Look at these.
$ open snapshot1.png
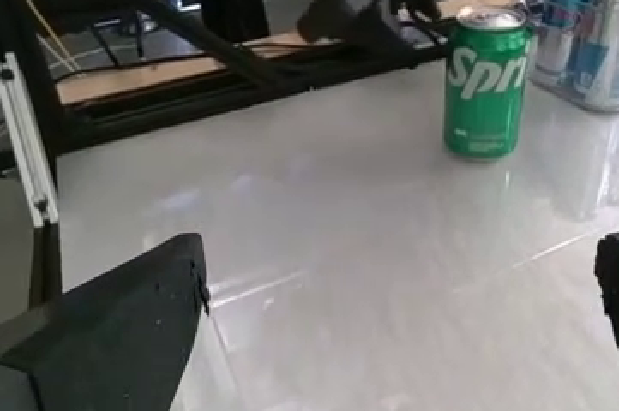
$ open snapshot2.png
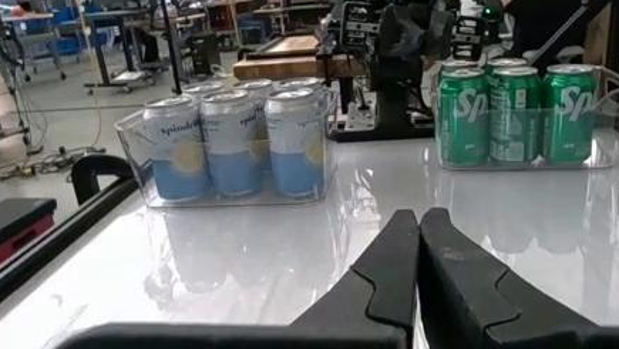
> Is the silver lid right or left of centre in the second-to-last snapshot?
Right.
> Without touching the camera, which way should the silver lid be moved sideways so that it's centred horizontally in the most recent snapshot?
Right.
